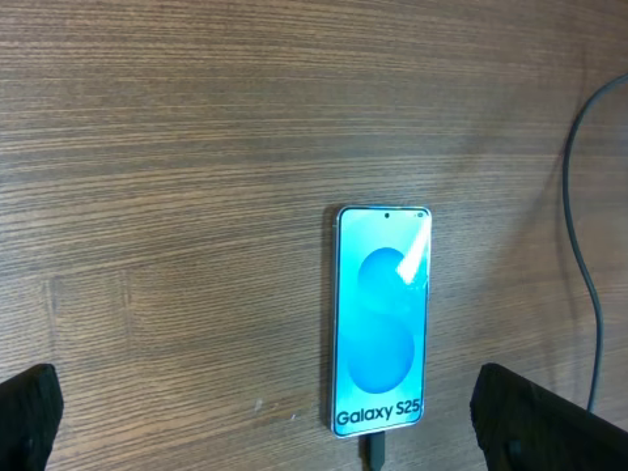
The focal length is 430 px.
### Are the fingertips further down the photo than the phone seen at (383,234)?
yes

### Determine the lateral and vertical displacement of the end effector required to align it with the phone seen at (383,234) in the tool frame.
right by 2.8 inches and down by 1.7 inches

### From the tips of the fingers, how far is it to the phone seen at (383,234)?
~7.5 inches

